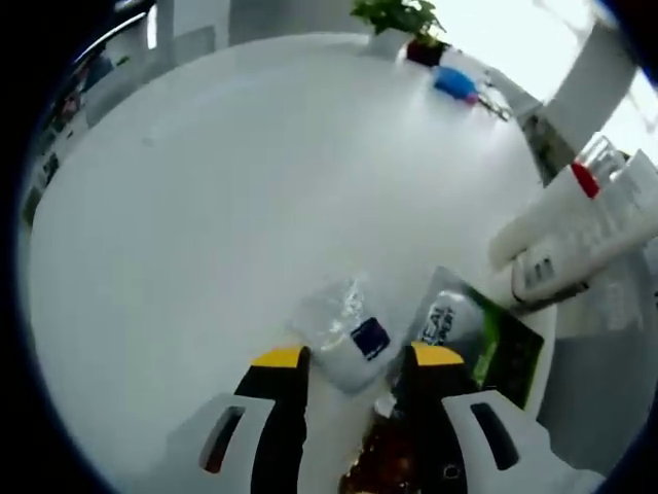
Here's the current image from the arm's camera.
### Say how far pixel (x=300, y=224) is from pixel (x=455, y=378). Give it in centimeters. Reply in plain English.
From pixel (x=300, y=224) to pixel (x=455, y=378) it is 14.0cm.

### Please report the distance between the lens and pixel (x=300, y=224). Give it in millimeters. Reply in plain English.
Pixel (x=300, y=224) is at a depth of 160mm.

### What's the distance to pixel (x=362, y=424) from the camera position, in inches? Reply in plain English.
The estimated depth of pixel (x=362, y=424) from the camera is 4.2in.

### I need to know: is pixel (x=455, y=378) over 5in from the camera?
nope

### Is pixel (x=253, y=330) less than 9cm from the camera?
nope

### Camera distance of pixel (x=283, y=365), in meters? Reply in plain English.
From where the picture was taken, pixel (x=283, y=365) is about 0.083m away.

